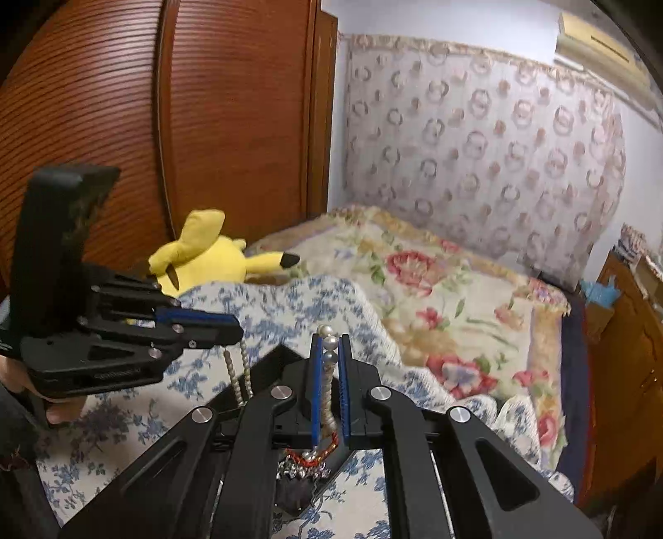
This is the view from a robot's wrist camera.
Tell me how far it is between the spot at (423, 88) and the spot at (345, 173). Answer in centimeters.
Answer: roughly 102.5cm
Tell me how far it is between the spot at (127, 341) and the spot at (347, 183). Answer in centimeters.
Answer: roughly 227.2cm
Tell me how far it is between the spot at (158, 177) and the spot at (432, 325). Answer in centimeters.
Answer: roughly 102.5cm
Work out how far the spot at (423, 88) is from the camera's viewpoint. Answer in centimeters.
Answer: roughly 138.6cm
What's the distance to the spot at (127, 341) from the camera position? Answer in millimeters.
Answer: roughly 99mm
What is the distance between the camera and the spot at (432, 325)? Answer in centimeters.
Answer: roughly 74.4cm
